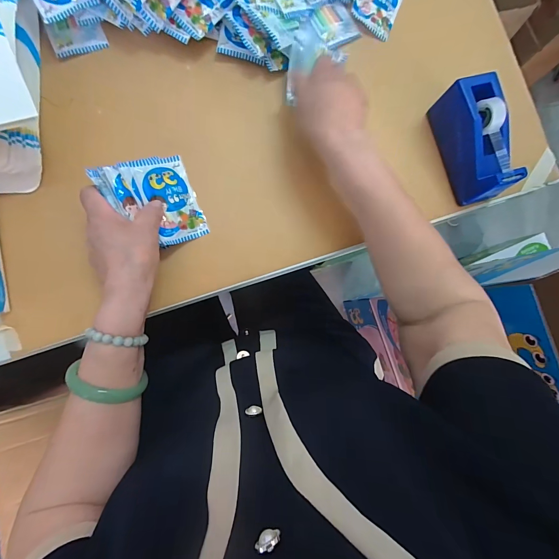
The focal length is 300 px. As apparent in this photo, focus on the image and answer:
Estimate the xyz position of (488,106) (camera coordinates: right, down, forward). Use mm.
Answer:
(263, -217, 380)

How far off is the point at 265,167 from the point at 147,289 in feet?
0.77

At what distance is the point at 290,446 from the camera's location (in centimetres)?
24.4

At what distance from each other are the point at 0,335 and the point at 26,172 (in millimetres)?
192

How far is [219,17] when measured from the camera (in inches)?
15.62

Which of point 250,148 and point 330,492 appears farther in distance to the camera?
point 250,148

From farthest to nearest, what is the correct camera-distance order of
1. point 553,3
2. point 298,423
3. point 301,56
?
point 553,3 > point 301,56 > point 298,423

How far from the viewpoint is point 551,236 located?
114.2 centimetres

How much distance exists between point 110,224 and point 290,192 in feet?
0.76

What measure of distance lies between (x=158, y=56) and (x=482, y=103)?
0.43m

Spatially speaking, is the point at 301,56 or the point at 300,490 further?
the point at 301,56

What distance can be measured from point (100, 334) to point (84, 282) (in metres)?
0.14

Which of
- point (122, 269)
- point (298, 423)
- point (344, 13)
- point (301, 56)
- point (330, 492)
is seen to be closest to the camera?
point (330, 492)

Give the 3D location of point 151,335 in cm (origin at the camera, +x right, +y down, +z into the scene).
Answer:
(-20.3, 8.9, 48.0)

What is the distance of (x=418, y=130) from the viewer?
1.471ft

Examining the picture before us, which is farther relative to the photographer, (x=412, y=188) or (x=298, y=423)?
(x=412, y=188)

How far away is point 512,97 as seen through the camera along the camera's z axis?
1.549ft

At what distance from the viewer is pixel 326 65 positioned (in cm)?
36.7

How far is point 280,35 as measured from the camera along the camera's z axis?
392 mm

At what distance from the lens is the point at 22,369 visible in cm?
47.3

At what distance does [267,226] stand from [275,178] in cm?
6.8

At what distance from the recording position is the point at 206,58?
1.374 ft

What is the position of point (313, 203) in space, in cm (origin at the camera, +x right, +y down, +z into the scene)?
(4.7, -10.6, 42.3)
